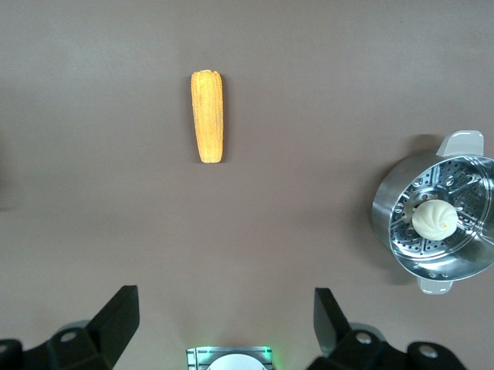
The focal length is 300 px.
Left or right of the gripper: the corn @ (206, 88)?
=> left
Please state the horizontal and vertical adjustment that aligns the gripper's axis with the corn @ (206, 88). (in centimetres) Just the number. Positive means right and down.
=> (-5, -18)
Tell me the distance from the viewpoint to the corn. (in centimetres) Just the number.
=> 48
